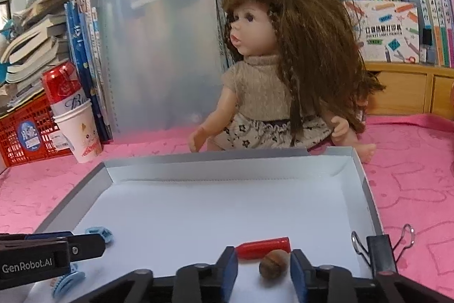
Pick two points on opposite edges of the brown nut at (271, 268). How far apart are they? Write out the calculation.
Actual span ≈ 2.2 cm
Endpoints: (266, 279), (281, 250)
Apparent span = √((281 − 266)² + (279 − 250)²) = 33 px
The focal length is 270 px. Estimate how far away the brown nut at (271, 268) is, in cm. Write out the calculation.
Depth = focal length × actual span / apparent span = 270 × 2.2 / 33 = 18.0 cm
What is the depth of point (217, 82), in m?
0.39
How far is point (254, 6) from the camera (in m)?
0.24
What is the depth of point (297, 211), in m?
0.24
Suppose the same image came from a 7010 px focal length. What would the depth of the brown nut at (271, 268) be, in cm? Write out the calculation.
Depth = focal length × actual span / apparent span = 7010 × 2.2 / 33 = 467.3 cm
